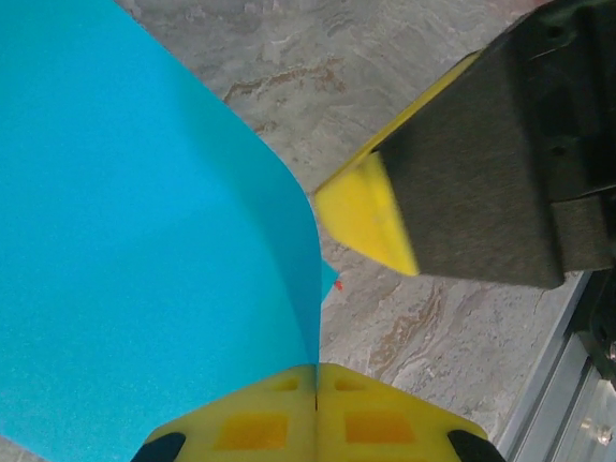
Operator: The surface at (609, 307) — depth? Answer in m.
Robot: Somewhere near 0.265 m.
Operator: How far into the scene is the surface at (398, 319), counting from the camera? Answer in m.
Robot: That's 0.183 m.
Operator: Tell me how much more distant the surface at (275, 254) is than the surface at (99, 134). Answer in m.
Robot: Estimated 0.027 m.
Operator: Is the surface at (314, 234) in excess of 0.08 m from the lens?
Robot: Yes.
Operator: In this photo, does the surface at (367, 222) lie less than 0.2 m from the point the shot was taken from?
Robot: Yes.
